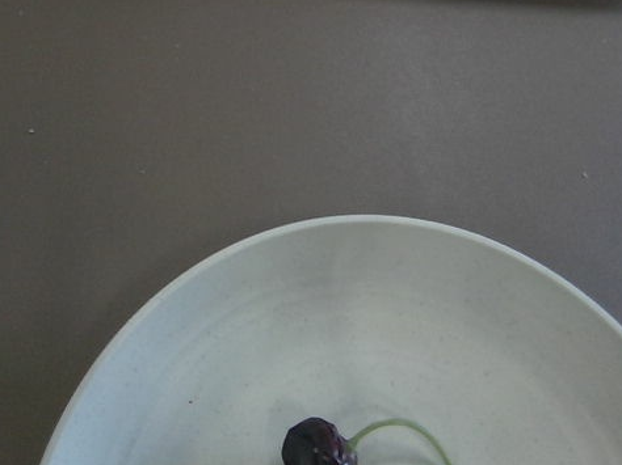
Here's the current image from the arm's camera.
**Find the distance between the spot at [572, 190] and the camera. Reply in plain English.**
Close to 25.2 centimetres.

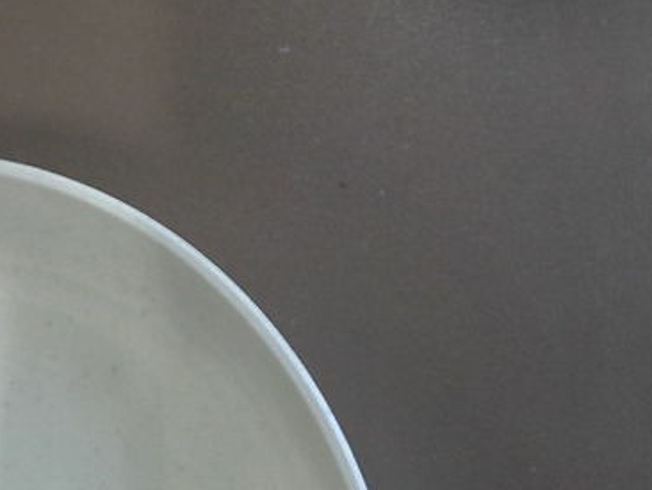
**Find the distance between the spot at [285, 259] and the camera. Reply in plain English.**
Close to 18.5 centimetres.

